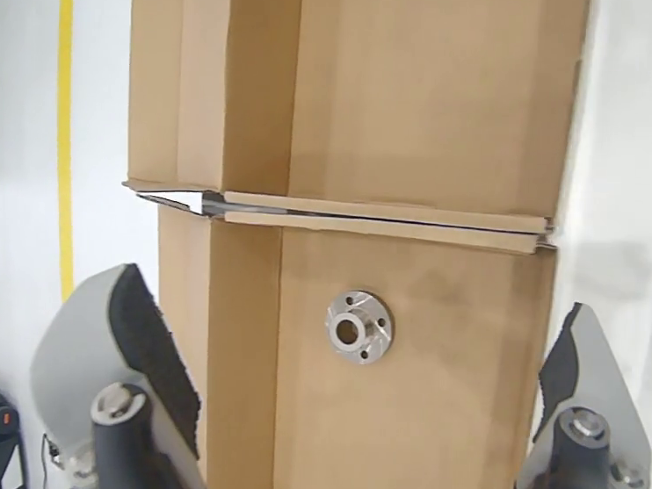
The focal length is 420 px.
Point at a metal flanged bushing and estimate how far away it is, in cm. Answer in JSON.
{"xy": [358, 321], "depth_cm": 29.9}
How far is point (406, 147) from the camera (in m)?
0.291
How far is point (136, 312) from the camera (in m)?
0.102
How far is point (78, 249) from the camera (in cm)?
165.8
